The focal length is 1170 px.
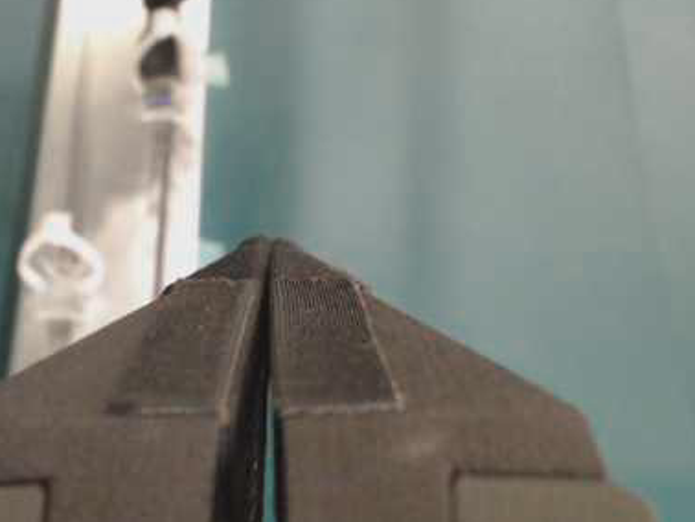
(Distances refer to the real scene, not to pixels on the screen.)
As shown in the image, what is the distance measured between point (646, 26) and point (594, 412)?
199mm

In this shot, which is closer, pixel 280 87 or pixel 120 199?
pixel 120 199

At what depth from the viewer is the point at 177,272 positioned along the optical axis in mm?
425

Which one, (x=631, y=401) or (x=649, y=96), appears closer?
(x=631, y=401)

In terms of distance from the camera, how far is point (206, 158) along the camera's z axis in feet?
1.532

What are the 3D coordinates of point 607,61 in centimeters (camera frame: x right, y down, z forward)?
(11.7, -9.0, 52.9)

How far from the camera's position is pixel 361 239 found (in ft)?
1.513

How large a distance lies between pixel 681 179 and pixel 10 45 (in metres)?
0.288

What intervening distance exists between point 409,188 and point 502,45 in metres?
0.093

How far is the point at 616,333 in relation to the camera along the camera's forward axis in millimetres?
460

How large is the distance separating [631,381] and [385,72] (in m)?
0.165

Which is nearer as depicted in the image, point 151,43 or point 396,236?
point 151,43

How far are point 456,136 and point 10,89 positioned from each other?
0.186m

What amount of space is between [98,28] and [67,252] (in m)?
0.134

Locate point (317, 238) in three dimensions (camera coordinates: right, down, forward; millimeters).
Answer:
(-12, -9, 458)

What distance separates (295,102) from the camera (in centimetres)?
48.9

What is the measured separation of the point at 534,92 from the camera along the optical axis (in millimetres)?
513

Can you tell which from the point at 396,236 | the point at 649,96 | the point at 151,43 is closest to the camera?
the point at 151,43

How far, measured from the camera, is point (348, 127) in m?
0.487

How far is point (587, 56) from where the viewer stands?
52.8 centimetres

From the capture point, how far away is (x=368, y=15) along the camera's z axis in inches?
20.43

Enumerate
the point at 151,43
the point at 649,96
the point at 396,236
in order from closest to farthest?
the point at 151,43, the point at 396,236, the point at 649,96

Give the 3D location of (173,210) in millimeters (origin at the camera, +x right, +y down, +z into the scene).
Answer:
(-66, -19, 439)
